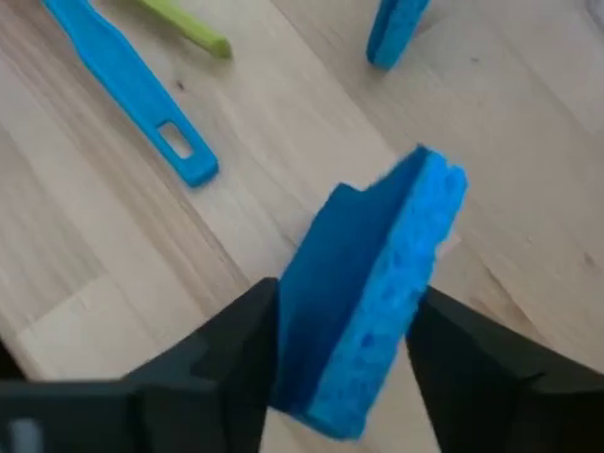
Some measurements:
Relative to the camera, is the point at (473,384) nearer than the point at (23,240)?
yes
Less than 8 cm from the camera: is that where the point at (263,244) is?
no
What is the Euclidean distance between the point at (473,384) and the point at (263,244)? Tell me briefly.
It's about 13 cm.
How far into the scene is the point at (167,86), counting from the camera? Tell me briefly.
Maybe 20 cm.
What's the z-distance of the point at (588,290) from the camera? Tell me briefly.
20 cm from the camera.
Please tell me the depth of the point at (27,191) as seen from the camera. Tell me briefly.
The camera is 18 cm from the point at (27,191).
